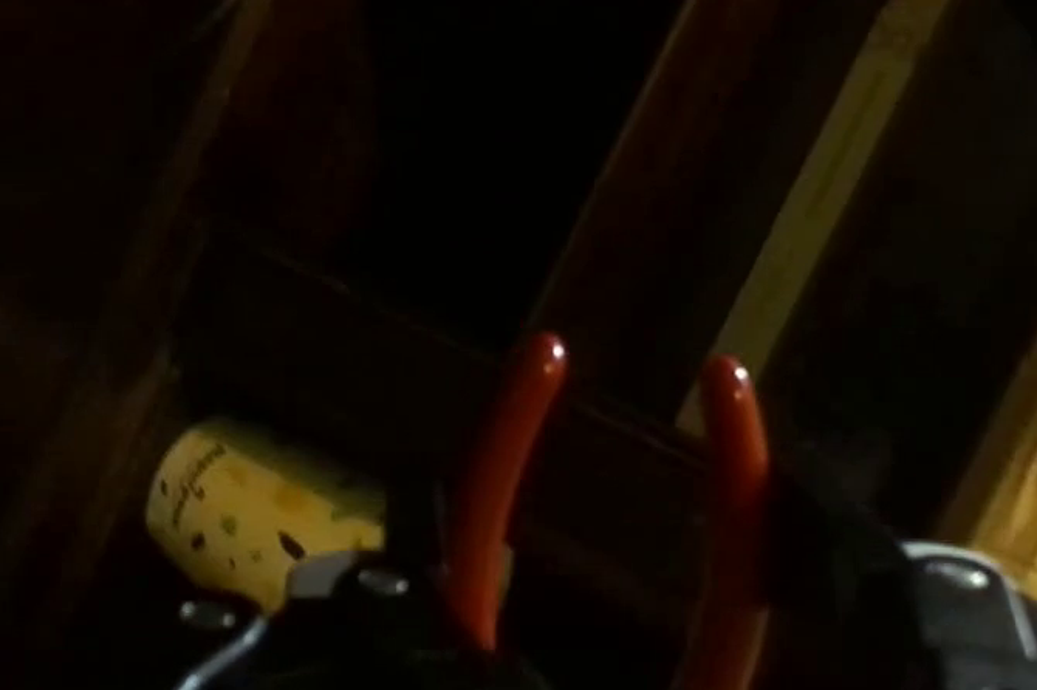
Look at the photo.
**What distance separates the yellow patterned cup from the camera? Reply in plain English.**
It's about 37.6 centimetres away.

